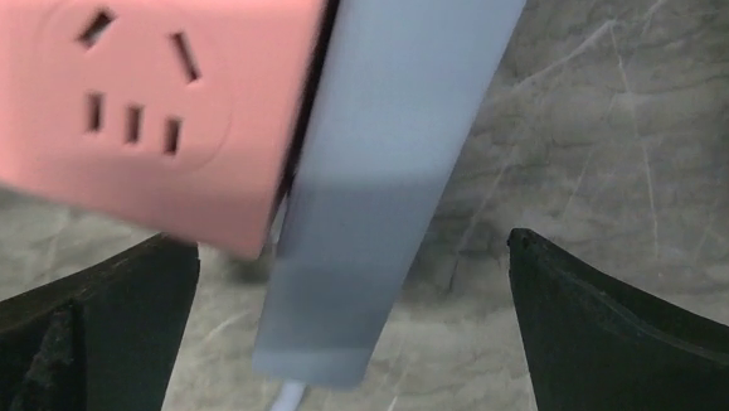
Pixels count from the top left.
**Look at the blue-grey strip: is the pink socket cube @ (120, 33) to its left or its right in the photo?**
left

**In the displayed image, does the pink socket cube @ (120, 33) lie down or up relative to the blue-grey strip?**
up

